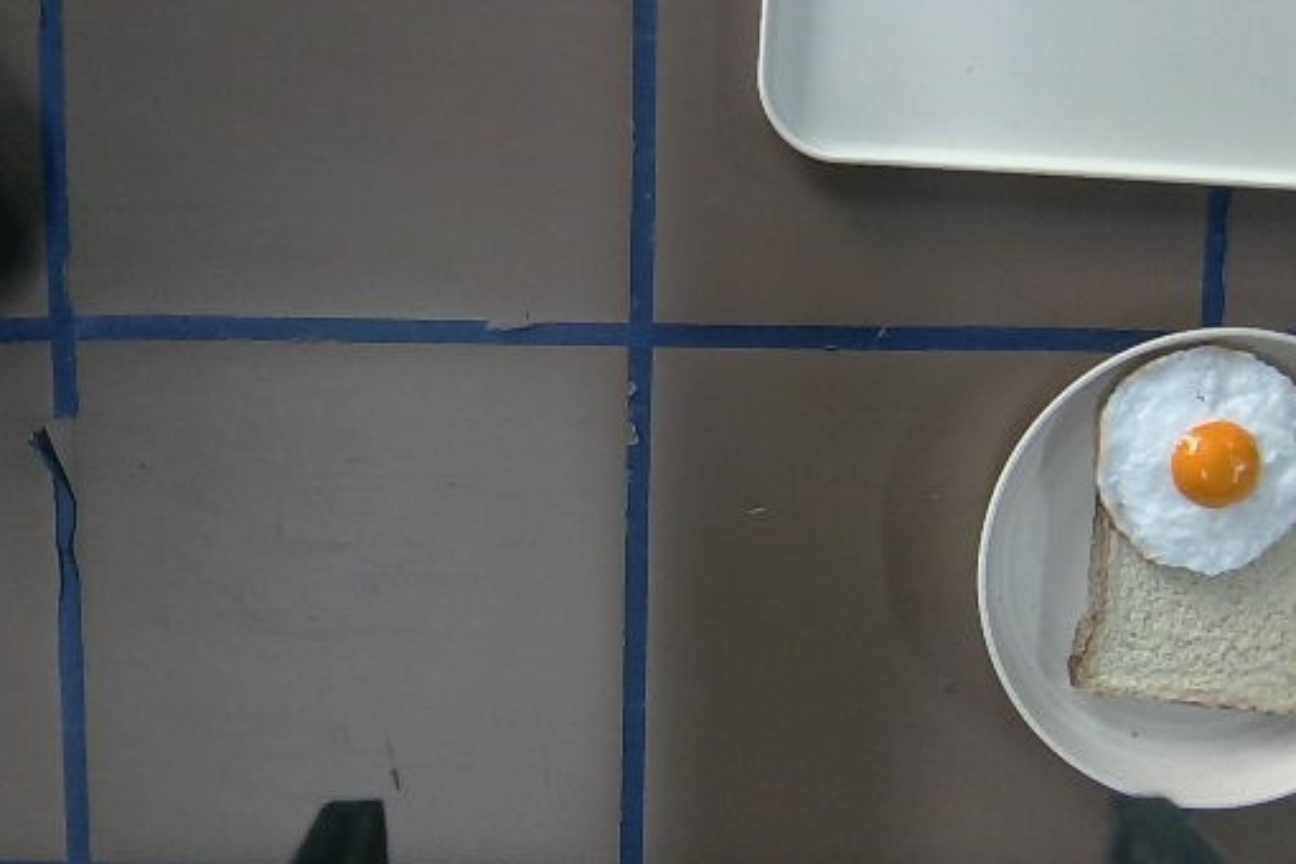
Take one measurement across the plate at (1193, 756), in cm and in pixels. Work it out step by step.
True size ≈ 20.0 cm
Edges: (1214, 331), (1214, 806)
Apparent size = 806 − 331 = 475 px
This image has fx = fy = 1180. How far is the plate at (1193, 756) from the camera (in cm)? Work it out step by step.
Distance = focal length × true size ÷ apparent size = 1180 × 20.0 ÷ 475 = 49.7 cm
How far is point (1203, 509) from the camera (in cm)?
47.7
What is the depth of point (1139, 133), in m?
0.488
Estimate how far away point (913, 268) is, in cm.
49.4
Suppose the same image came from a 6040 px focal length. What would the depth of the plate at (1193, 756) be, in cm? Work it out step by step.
Distance = focal length × true size ÷ apparent size = 6040 × 20.0 ÷ 475 = 254.3 cm
